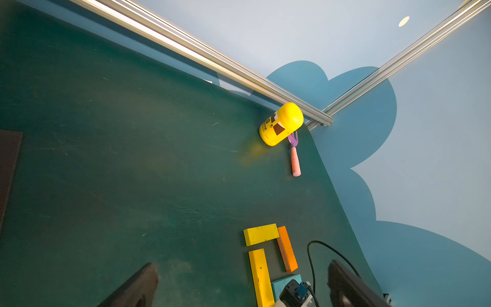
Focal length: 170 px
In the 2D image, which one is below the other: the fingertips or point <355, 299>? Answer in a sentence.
In the 2D image, point <355, 299> is below the fingertips.
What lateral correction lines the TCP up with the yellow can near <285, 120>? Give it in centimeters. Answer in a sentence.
In the left-right direction, the yellow can near <285, 120> is displaced from the claw by 10.8 centimeters right.
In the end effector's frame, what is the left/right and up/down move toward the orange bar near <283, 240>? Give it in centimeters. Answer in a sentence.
Aligning the claw with the orange bar near <283, 240> in the end effector's frame takes 8.9 centimeters right and 22.0 centimeters down.
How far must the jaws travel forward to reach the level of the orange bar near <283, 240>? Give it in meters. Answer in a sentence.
The remaining forward travel before the fingers are even with the orange bar near <283, 240> is 0.200 meters.
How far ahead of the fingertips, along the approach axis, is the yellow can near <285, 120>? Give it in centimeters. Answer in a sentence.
Depth-wise, along the approach, the yellow can near <285, 120> lies in front of the fingers by 37.0 centimeters.
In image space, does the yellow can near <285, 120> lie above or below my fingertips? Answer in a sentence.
In the image, the yellow can near <285, 120> is above the fingertips.
